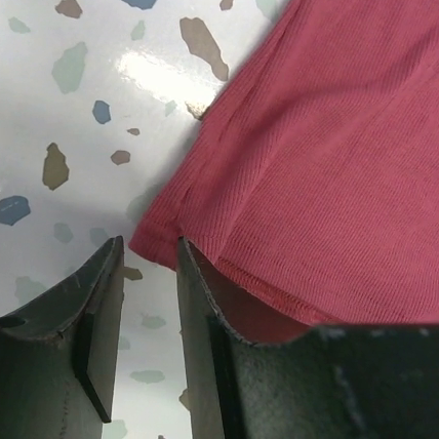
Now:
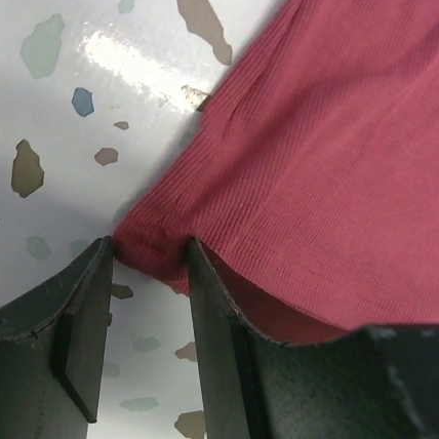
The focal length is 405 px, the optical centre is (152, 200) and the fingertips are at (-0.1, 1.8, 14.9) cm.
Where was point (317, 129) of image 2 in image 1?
[305, 136]
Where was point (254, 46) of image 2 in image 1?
[247, 65]
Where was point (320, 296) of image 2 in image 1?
[313, 287]
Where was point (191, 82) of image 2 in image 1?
[192, 96]
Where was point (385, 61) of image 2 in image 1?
[366, 76]
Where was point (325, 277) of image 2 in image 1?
[318, 270]
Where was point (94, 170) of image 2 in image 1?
[110, 169]
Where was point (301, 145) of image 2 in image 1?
[290, 149]
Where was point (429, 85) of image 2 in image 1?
[412, 97]
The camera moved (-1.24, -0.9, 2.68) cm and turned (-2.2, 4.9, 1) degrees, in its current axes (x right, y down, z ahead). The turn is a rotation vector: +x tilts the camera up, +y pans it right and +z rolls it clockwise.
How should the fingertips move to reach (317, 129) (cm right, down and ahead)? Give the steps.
In image 1: (305, 136)
Lens distortion: small
Corrected for the turn = (305, 136) rotated by (2.2, -4.9, -1) degrees = (266, 120)
Disparity in x = 266 - 317 = -51 px
Pixels from centre = 266 - 152 = 114 px
Depth = (focal length * move right - pixels from centre * move ahead) / disparity = (405 * (-1.24) - 114 * 2.68) / (-51) = (-502.2 - 305.52) / (-51) = -807.72 / (-51) = 15.8 cm
Right of the camera = (x - centre x) * depth / focal length = (317 - 152) * 15.8 / 405 = 6.4 cm
Down from the camera = (y - centre y) * depth / focal length = (129 - 200) * 15.8 / 405 = -2.8 cm
Offset = (right, down, depth) - fingertips = (6.4, -2.8, 15.8) - (-0.1, 1.8, 14.9) = (6.5, -4.6, 0.9) cm
Would closing now pinch that exact spot? no
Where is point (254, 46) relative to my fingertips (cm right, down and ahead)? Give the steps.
In image 1: (247, 65)
Lens distortion: small
Corrected for the turn = (247, 65) rotated by (2.2, -4.9, -1) degrees = (210, 48)
Disparity in x = 210 - 254 = -44 px
Pixels from centre = 210 - 152 = 58 px
Depth = (focal length * move right - pixels from centre * move ahead) / disparity = (405 * (-1.24) - 58 * 2.68) / (-44) = (-502.2 - 155.44) / (-44) = -657.64 / (-44) = 14.9 cm
Right of the camera = (x - centre x) * depth / focal length = (254 - 152) * 14.9 / 405 = 3.8 cm
Down from the camera = (y - centre y) * depth / focal length = (46 - 200) * 14.9 / 405 = -5.7 cm
Offset = (right, down, depth) - fingertips = (3.8, -5.7, 14.9) - (-0.1, 1.8, 14.9) = (3.9, -7.5, 0.0) cm
Would closing now pinch that exact spot? no
